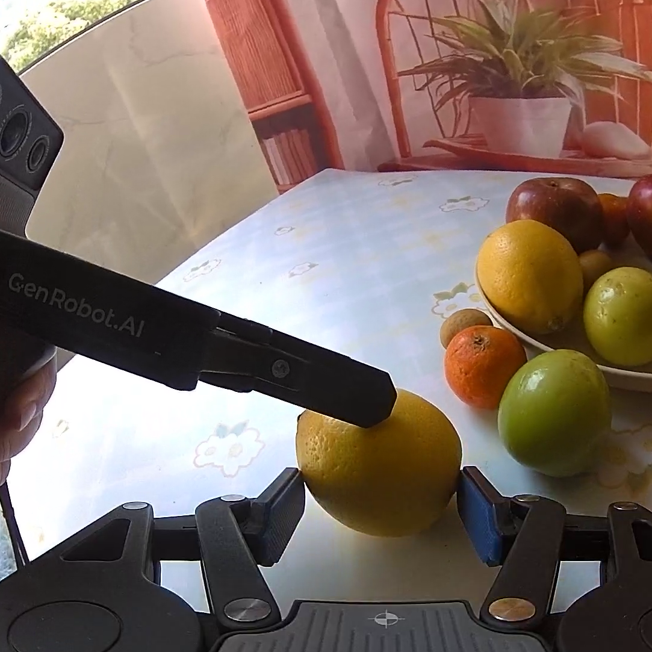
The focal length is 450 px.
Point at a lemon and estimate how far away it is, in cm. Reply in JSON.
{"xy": [389, 477], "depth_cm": 11.7}
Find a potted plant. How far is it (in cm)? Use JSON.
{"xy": [527, 67], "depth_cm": 44.7}
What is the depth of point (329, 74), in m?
0.603
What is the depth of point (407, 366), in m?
0.271
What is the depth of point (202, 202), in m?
0.989
